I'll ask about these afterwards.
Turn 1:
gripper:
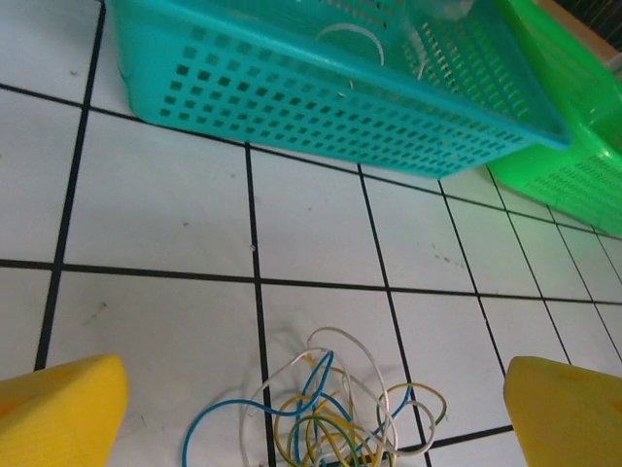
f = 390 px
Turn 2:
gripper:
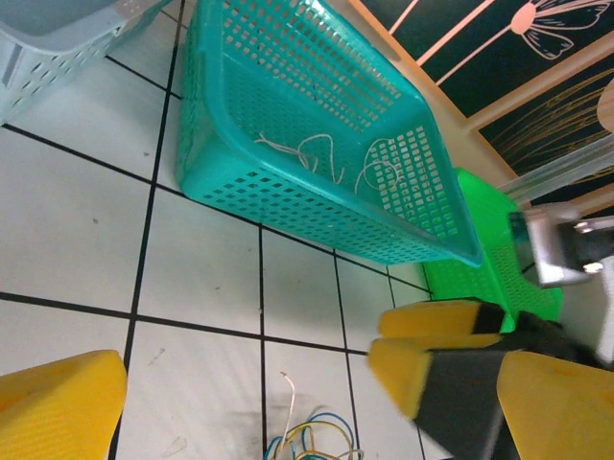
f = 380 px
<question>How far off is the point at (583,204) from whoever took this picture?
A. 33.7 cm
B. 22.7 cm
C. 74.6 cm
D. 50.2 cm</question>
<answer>C.</answer>
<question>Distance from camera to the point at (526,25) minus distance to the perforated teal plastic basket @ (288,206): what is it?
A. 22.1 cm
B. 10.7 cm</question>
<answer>A.</answer>
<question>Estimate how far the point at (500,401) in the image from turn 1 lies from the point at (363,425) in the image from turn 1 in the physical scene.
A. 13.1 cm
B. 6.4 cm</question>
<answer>A.</answer>
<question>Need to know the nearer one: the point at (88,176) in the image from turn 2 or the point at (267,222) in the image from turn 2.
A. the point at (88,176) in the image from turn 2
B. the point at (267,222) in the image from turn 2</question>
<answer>A.</answer>
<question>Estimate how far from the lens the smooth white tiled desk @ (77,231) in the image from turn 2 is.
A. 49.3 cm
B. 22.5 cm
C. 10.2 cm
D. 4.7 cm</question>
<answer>B.</answer>
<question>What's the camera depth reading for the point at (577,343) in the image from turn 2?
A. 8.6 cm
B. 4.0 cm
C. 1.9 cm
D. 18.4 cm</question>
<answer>D.</answer>
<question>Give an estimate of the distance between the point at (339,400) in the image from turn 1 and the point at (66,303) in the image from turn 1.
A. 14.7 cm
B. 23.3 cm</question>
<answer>A.</answer>
